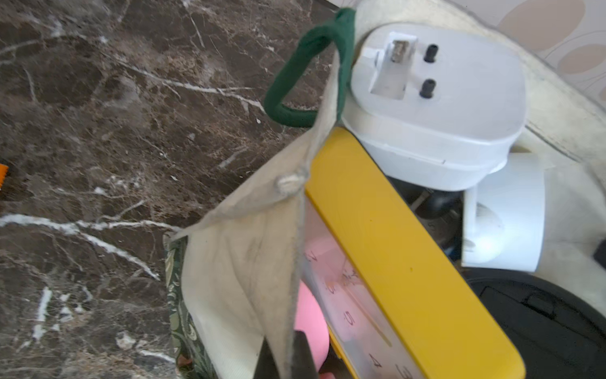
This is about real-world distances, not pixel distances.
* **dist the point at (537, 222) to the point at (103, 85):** 38.9 centimetres
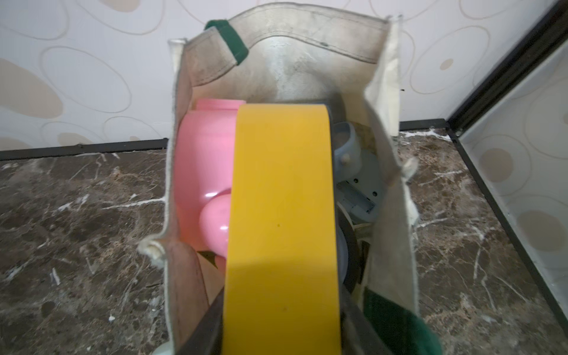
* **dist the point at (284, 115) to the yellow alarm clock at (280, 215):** 4.1 centimetres
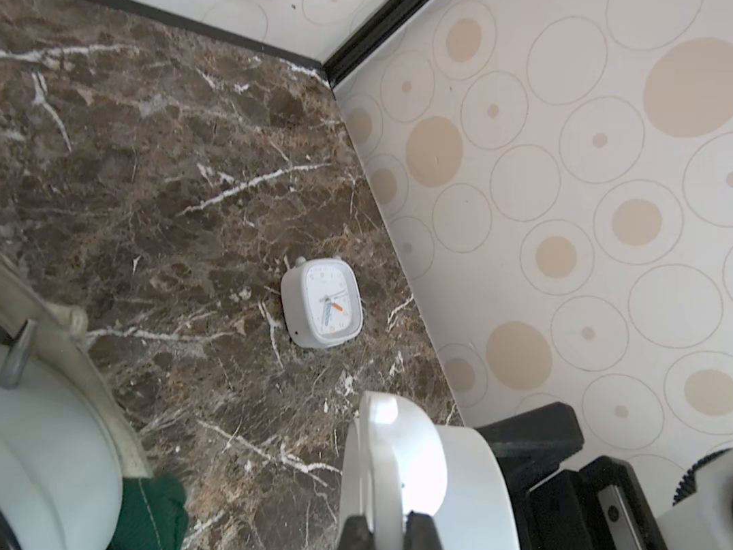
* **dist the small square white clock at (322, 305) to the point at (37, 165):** 27.9 centimetres
